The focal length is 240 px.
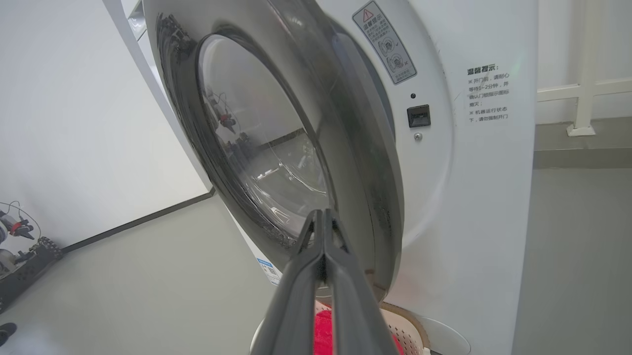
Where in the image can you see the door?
[296,147]

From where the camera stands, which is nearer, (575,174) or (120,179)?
(575,174)

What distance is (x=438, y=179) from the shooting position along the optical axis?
0.273 meters

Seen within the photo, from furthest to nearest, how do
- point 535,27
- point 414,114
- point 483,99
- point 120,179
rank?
point 120,179, point 414,114, point 483,99, point 535,27

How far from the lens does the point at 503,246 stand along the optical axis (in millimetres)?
259

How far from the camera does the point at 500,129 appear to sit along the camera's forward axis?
0.207m

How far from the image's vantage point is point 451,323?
1.215ft

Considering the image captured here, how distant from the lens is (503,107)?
19.8cm

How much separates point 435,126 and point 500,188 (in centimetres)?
8.6

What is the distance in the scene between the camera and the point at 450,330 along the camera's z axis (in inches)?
14.95

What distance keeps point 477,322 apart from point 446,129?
0.956 ft

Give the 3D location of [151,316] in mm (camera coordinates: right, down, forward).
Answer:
(-537, 461, 775)

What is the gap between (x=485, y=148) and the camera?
0.723 feet

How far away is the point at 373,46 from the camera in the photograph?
246 millimetres

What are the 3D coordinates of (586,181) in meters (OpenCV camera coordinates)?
(0.825, 0.014, 0.698)

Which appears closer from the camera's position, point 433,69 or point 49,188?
point 433,69

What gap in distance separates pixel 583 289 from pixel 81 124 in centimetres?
221.3

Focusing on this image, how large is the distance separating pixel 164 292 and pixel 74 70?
4.413 feet
